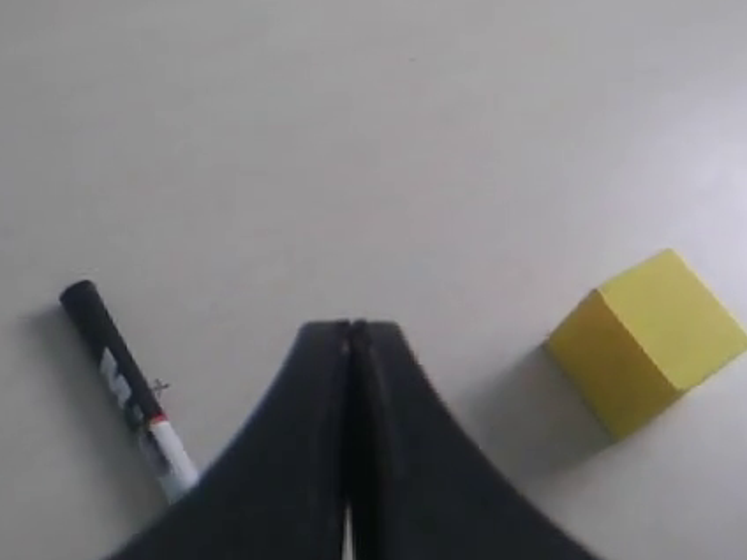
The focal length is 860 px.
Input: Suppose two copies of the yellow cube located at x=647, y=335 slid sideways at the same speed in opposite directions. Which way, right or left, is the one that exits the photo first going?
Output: right
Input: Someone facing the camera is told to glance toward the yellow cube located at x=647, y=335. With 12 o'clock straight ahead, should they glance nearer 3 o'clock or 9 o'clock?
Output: 9 o'clock
